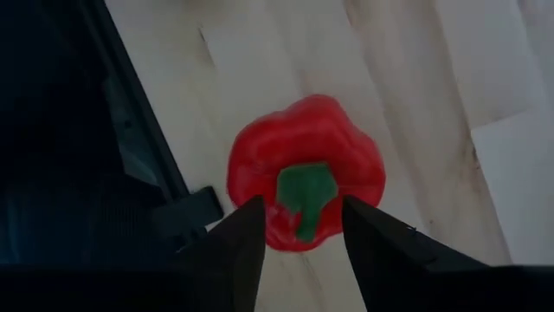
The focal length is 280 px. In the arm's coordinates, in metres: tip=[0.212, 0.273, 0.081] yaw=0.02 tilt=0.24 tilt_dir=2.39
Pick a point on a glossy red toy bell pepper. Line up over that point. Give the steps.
Glossy red toy bell pepper: pixel (305, 169)
Spot straight below the gripper: (307, 200)
Offset right in the picture ≈ -0.002 m
Offset up in the picture ≈ 0.012 m
Picture right, in the arm's axes = (cos(yaw), sin(yaw)) = (cos(0.02), sin(0.02)) = (1.000, 0.020)
Picture up, in the arm's axes = (-sin(yaw), cos(yaw)) = (-0.020, 1.000)
Move = offset right × picture right + offset up × picture up = -0.002 × (1.000, 0.020) + 0.012 × (-0.020, 1.000) = (-0.002, 0.012) m
Goal = tip + move = (0.212, 0.273) + (-0.002, 0.012) = (0.210, 0.285) m
Distance to move = √((-0.002)² + 0.012²) = 0.012 m
Lined up before the move (within 0.02 m)? 0.012 < 0.02, so yes
